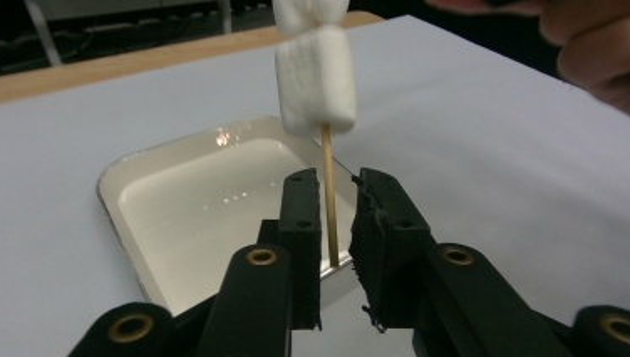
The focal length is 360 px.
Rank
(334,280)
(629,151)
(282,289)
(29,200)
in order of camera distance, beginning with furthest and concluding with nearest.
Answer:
(629,151) > (29,200) > (334,280) > (282,289)

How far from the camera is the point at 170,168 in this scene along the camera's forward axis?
0.877 ft

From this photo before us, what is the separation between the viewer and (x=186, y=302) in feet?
0.634

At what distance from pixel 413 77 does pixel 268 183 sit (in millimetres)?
244

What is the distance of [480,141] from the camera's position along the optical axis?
1.119 feet

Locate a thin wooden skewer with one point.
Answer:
(330, 195)

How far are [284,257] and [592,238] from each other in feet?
0.937

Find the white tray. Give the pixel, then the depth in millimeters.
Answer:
(200, 208), 243 millimeters

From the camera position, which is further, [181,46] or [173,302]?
[181,46]

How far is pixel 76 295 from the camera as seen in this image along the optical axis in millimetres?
190

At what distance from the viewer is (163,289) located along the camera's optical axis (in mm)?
197

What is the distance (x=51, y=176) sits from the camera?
252 millimetres

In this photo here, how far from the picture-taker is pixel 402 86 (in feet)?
1.336

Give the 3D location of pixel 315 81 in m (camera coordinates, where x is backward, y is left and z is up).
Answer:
(-0.108, 0.000, 0.028)

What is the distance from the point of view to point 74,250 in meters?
0.210

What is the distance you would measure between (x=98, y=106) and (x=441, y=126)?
1.044ft

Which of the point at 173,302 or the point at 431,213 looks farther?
the point at 431,213

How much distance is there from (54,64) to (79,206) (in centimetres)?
155.0

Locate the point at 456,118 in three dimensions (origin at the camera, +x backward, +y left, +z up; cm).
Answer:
(-36.8, -14.1, 6.0)
